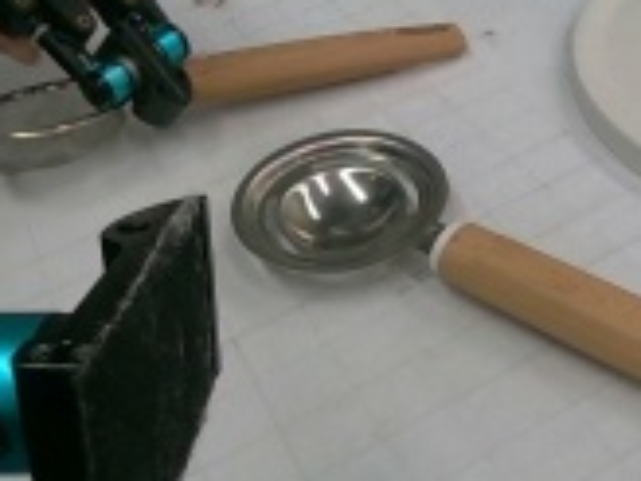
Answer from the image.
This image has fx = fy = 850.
The range from the camera to pixel [158, 240] is 92mm.
Checking pixel [107, 381] against pixel [533, 95], the farther from the camera turns out to be pixel [533, 95].
The real-world distance between pixel [138, 432] and pixel [107, 381] is approximately 9mm.
Comparing pixel [138, 432] and pixel [498, 220], the smaller distance from the camera belongs to pixel [138, 432].
From where the picture was taken, pixel [533, 166] is about 299mm away.
Pixel [533, 166] lies at a distance from pixel [533, 95] of about 43mm.
From where the picture was taken, pixel [498, 91] is about 336mm away.
